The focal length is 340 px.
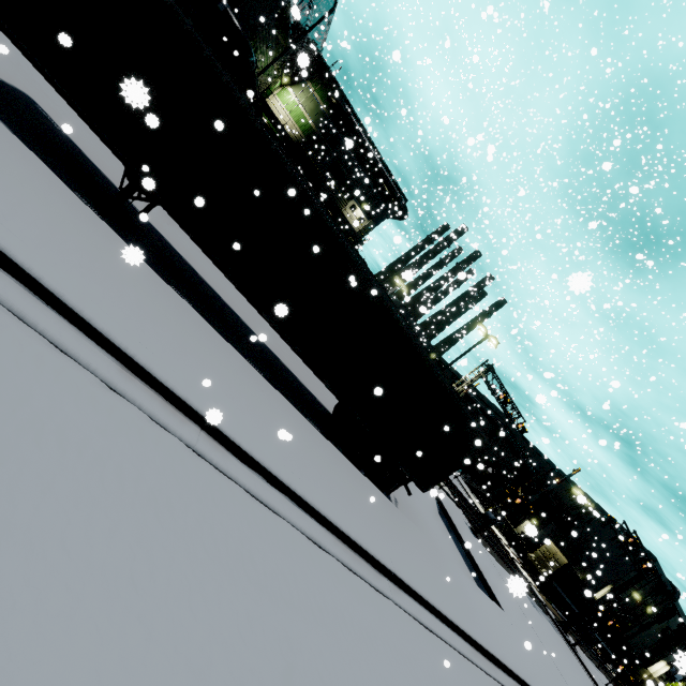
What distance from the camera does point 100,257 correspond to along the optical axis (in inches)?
210

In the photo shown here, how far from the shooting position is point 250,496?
5031 millimetres

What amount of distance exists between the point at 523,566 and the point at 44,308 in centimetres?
4848

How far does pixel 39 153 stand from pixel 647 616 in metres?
89.3

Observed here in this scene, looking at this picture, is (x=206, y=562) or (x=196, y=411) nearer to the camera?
(x=206, y=562)

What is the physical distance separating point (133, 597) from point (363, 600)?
426 centimetres

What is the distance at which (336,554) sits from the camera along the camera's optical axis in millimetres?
5852

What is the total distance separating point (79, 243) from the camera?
5086 mm

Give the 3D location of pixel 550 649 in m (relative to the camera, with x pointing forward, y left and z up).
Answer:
(18.70, -11.31, -16.69)

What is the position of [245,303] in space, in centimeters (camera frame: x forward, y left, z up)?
(1268, 359, 145)

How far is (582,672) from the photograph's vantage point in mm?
23547

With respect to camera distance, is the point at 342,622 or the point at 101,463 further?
the point at 342,622

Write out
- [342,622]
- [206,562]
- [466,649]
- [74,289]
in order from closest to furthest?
1. [206,562]
2. [74,289]
3. [342,622]
4. [466,649]

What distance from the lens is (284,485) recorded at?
5.60 metres

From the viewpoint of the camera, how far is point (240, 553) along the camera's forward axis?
13.5ft

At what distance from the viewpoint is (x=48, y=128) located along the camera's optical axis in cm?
820

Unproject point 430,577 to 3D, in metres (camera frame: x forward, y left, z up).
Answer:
(8.66, -2.20, -5.91)

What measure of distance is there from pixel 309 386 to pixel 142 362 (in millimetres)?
8672

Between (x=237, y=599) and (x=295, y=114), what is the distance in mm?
39637

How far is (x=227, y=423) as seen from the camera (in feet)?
17.1

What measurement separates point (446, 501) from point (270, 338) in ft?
49.2

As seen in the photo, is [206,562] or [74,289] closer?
[206,562]

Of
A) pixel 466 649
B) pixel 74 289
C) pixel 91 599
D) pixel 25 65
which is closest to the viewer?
pixel 91 599
